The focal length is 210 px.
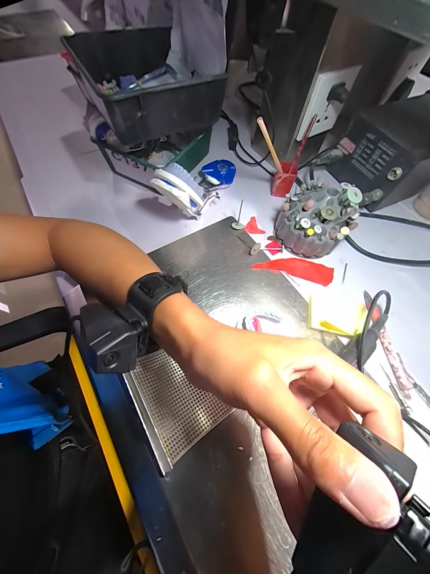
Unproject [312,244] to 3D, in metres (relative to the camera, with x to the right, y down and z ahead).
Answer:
(0.143, -0.063, 0.312)

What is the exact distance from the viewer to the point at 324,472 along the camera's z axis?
0.090 meters

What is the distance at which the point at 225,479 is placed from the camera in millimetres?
217

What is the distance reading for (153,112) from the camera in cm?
26.5

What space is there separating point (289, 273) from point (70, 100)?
704 mm

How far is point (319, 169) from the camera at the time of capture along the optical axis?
44.0cm

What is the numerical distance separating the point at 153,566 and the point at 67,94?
0.959 m

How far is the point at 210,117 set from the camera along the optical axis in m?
0.322

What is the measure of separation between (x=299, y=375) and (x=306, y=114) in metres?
0.400

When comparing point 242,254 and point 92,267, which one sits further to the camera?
point 242,254

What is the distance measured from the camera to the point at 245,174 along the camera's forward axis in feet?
1.355

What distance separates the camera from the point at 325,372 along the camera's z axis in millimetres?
131

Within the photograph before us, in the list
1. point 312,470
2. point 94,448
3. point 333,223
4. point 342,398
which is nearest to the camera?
point 312,470

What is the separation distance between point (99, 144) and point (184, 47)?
0.656ft

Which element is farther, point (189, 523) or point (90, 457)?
point (90, 457)

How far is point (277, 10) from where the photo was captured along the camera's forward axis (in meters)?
0.252

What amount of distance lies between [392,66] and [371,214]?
250 mm

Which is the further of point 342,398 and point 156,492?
point 156,492

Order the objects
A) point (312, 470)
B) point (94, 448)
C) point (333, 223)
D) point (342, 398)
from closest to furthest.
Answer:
1. point (312, 470)
2. point (342, 398)
3. point (333, 223)
4. point (94, 448)

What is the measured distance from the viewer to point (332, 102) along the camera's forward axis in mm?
343

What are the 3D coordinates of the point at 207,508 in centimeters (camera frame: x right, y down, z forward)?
(-0.7, 21.6, 20.7)

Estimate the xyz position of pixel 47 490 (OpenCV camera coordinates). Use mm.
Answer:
(-246, 299, 312)

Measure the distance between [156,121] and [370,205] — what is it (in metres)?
0.378
